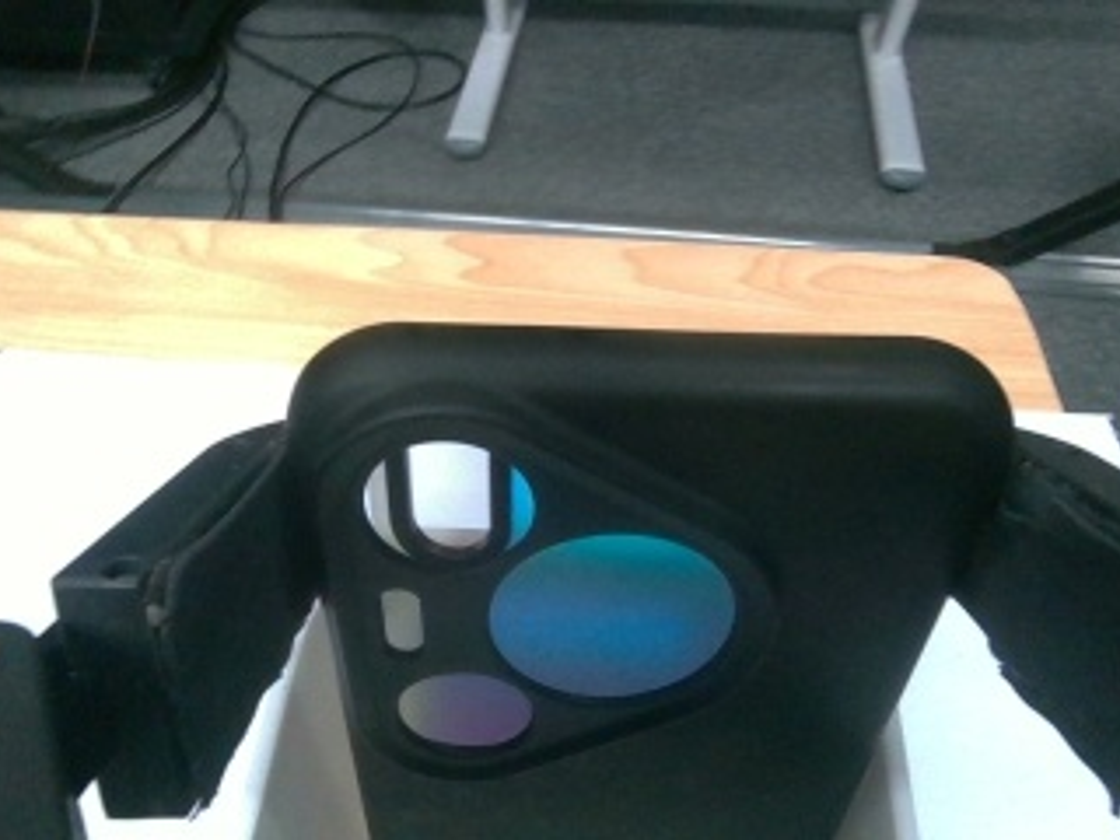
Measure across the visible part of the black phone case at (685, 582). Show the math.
True span ~ 7.1 cm
Edges: (327, 582), (950, 582)
Apparent span = 950 - 327 = 623 px
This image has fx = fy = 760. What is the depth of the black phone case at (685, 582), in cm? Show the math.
Distance = focal length * true span / apparent span = 760 * 7.1 / 623 = 8.7 cm
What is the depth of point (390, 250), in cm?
33.8
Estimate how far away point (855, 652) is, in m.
0.092
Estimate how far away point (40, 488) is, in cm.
24.9
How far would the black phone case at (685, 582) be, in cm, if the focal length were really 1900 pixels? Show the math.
Distance = focal length * true span / apparent span = 1900 * 7.1 / 623 = 21.7 cm
